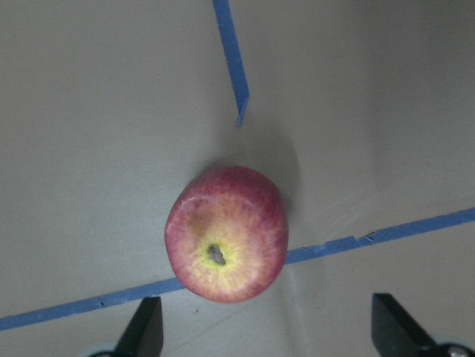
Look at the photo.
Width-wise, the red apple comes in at 68 mm.
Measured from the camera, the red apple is 185 mm away.
